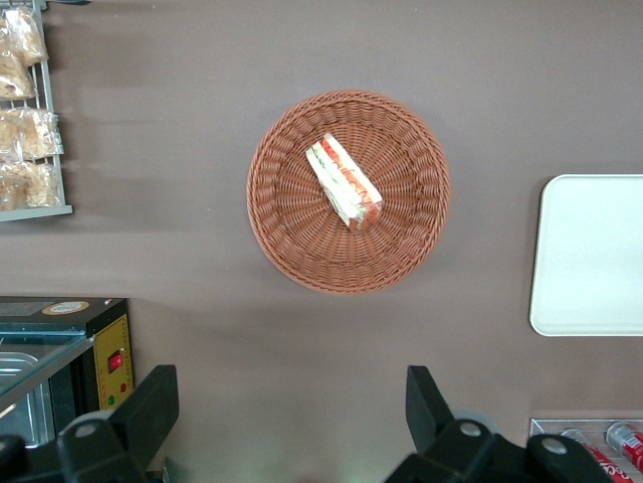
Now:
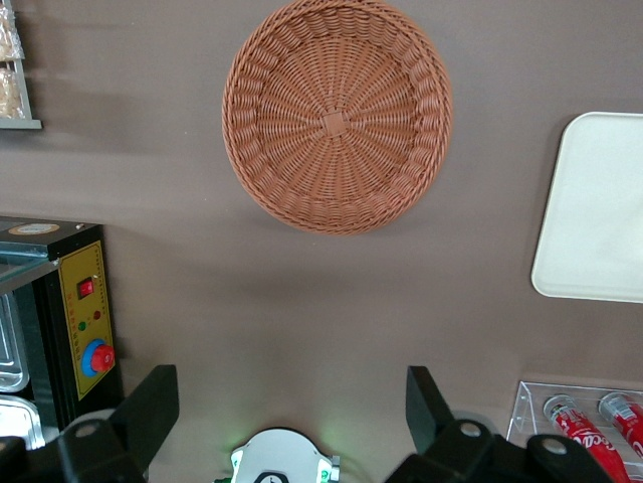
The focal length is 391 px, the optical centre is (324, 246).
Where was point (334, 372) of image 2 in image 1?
[355, 426]
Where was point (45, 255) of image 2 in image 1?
[83, 332]
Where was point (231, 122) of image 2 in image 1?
[255, 199]
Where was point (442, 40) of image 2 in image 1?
[434, 122]
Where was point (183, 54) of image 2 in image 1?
[207, 142]
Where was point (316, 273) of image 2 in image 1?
[334, 330]
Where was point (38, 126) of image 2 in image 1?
[70, 210]
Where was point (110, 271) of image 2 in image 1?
[134, 342]
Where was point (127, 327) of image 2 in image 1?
hidden
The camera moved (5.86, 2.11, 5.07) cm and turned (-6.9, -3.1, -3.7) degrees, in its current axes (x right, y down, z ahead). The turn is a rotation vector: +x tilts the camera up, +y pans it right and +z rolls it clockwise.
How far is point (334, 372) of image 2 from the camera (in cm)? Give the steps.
Match in image 1: (355, 426)
Lens distortion: small
Corrected for the turn = (355, 426) rotated by (6.9, 3.1, 3.7) degrees = (365, 375)
Disparity in x = 365 − 334 = 31 px
Pixels from centre = 365 − 324 = 41 px
Depth = (focal length × move right − pixels from centre × move ahead) / disparity = (391 × 5.86 − 41 × 5.07) / 31 = (2291.26 − 207.87) / 31 = 2083.39 / 31 = 67.2 cm
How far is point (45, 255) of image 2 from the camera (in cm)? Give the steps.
Match in image 1: (83, 332)
Lens distortion: small
Corrected for the turn = (83, 332) rotated by (6.9, 3.1, 3.7) degrees = (112, 268)
Disparity in x = 112 − 45 = 67 px
Pixels from centre = 112 − 324 = -212 px
Depth = (focal length × move right − pixels from centre × move ahead) / disparity = (391 × 5.86 − (-212) × 5.07) / 67 = (2291.26 − (-1074.84)) / 67 = 3366.1 / 67 = 50.2 cm
